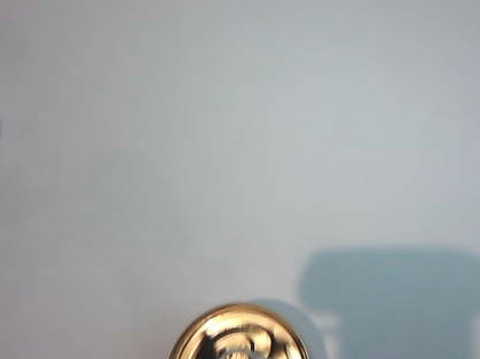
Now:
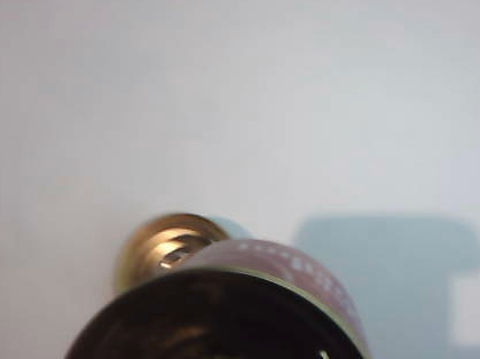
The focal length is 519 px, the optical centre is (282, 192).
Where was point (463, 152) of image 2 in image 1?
[180, 7]
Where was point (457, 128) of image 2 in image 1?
out of view
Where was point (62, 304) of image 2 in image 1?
out of view
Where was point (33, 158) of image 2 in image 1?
out of view
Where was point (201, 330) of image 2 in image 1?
moved
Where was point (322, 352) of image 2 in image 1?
moved
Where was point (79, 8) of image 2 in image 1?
out of view
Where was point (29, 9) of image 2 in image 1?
out of view
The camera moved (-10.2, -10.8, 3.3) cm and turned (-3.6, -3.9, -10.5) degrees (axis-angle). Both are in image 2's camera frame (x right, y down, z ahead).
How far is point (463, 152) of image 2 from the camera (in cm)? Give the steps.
In image 1: (180, 7)
Lens distortion: small
Without the rotation = (180, 7) rotated by (3.6, 3.9, 10.5) degrees = (253, -41)
Parallax in x = 253 − 463 = -210 px
Pixels from centre = 253 − 282 = -29 px
Depth = (focal length × move right − pixels from centre × move ahead) / parallax = (519 × (-10.2) − (-29) × 3.3) / (-210) = (-5293.8 − (-95.7)) / (-210) = -5198.1 / (-210) = 24.8 cm
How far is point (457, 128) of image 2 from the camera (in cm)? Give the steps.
In image 1: out of view, so can't triangulate
Depth by eye ≈ 25.4 cm
